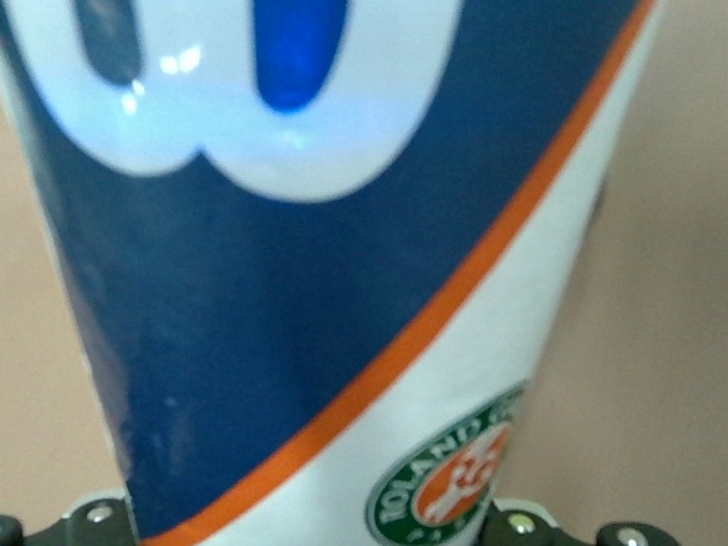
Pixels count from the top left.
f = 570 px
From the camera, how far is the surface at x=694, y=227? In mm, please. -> 269
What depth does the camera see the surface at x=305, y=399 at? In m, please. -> 0.062
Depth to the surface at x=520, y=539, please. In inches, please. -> 4.2
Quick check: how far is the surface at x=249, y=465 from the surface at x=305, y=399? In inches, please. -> 0.5
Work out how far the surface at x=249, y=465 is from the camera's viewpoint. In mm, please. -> 69
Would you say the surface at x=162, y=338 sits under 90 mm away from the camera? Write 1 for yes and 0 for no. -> 1
